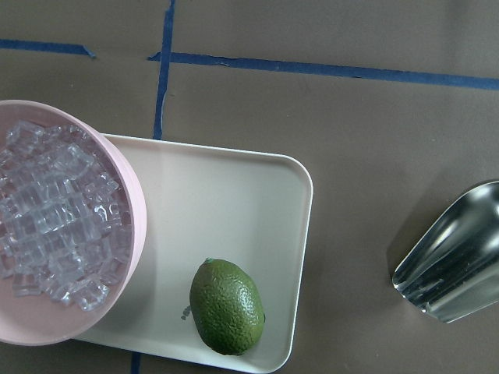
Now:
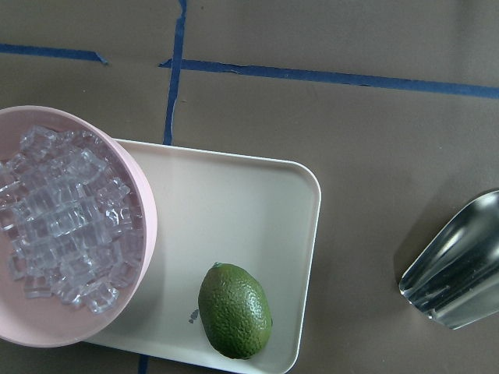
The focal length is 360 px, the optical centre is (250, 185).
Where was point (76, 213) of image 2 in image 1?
[63, 209]
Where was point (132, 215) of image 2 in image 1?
[121, 211]
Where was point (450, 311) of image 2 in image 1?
[444, 304]
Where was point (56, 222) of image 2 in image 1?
[43, 218]
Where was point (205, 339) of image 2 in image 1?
[197, 335]
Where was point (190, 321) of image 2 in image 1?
[183, 317]
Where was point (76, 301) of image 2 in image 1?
[66, 298]
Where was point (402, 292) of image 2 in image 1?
[396, 286]
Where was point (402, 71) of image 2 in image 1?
[394, 62]
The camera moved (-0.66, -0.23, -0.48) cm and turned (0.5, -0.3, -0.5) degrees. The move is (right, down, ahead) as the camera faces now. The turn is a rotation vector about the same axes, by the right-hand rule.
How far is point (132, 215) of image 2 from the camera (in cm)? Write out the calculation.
Match in image 1: (121, 211)
Lens distortion: small
Without the rotation = (121, 211) rotated by (-0.5, 0.3, 0.5) degrees = (123, 213)
Shift in x = 123 - 132 = -9 px, too small to triangulate
Depth by eye ≈ 33.4 cm
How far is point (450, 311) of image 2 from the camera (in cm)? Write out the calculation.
Match in image 1: (444, 304)
Lens distortion: small
Without the rotation = (444, 304) rotated by (-0.5, 0.3, 0.5) degrees = (446, 310)
Shift in x = 446 - 450 = -4 px, too small to triangulate
Depth by eye ≈ 34.3 cm
